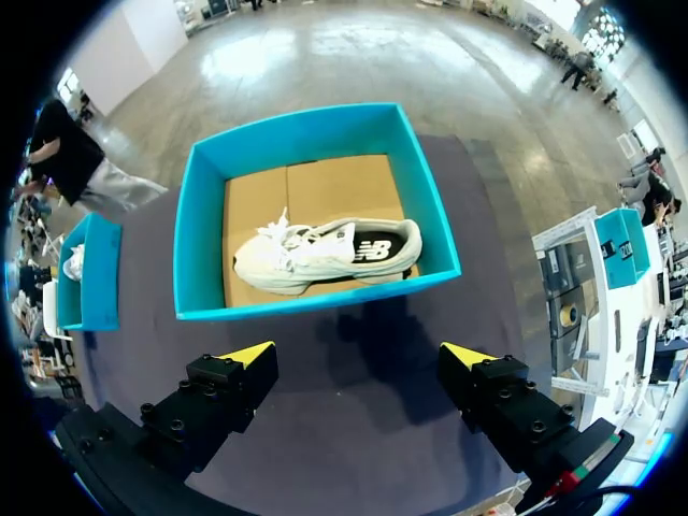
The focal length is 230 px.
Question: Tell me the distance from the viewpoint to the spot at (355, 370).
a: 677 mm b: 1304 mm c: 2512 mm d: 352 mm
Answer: d

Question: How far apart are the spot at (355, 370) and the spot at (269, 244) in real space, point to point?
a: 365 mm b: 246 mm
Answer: b

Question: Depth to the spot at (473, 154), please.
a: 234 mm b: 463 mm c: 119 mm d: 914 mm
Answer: b

